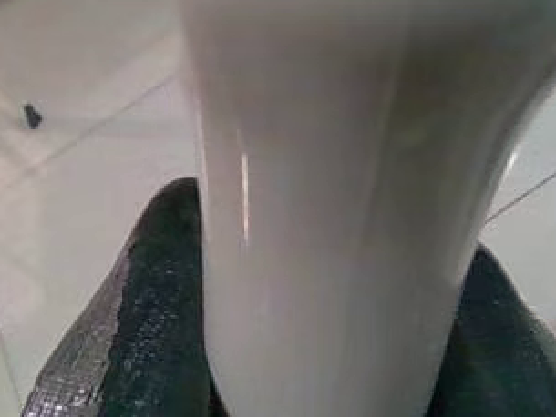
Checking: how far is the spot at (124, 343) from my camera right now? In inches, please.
2.4 inches
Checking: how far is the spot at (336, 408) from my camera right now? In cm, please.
6.1 centimetres
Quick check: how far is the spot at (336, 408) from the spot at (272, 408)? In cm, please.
0.5 centimetres
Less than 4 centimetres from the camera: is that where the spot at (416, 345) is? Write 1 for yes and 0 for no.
0
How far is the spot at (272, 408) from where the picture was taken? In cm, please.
6.1 centimetres
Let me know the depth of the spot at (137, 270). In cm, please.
6.7 centimetres
